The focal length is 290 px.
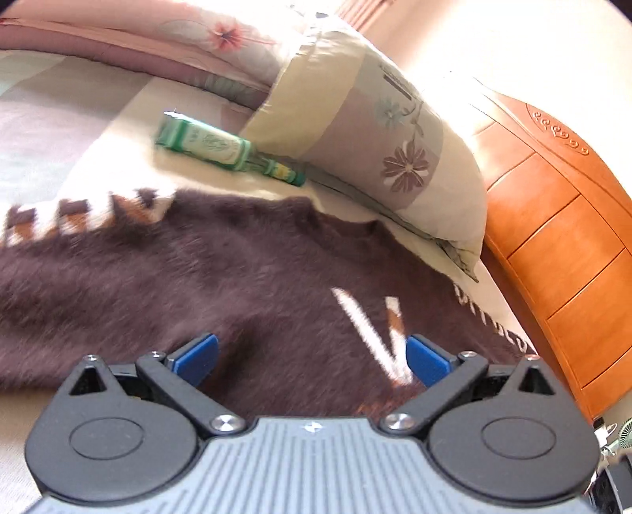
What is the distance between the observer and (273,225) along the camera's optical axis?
34.4 cm

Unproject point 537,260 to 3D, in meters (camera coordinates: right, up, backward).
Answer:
(0.758, 0.022, -0.779)

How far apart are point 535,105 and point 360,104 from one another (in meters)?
1.150

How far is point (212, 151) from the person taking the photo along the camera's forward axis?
1.203 ft

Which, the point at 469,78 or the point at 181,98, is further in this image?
the point at 469,78

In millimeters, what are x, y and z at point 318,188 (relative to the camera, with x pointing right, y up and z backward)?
(10, 139, -509)

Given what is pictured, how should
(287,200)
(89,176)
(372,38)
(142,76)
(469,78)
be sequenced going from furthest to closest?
(372,38) > (469,78) > (142,76) > (287,200) > (89,176)

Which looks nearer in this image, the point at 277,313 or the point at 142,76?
the point at 277,313

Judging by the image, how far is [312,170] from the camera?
0.506 m

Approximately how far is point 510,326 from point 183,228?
0.816 metres

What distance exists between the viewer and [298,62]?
16.99 inches

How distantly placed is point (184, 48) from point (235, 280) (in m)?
0.551

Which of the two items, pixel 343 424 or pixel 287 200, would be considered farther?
pixel 287 200

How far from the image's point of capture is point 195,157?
36.6 cm

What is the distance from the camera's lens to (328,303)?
1.020 ft

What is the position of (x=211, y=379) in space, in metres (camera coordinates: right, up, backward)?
(-0.069, -0.076, -0.181)

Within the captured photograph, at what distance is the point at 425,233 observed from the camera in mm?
662

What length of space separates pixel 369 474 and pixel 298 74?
1.756ft

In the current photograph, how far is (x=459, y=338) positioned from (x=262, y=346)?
1.088 ft

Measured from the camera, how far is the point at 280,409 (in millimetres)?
198

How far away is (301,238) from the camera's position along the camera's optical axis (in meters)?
0.360

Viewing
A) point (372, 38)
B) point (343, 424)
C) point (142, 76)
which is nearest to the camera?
point (343, 424)

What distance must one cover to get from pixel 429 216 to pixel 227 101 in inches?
20.76
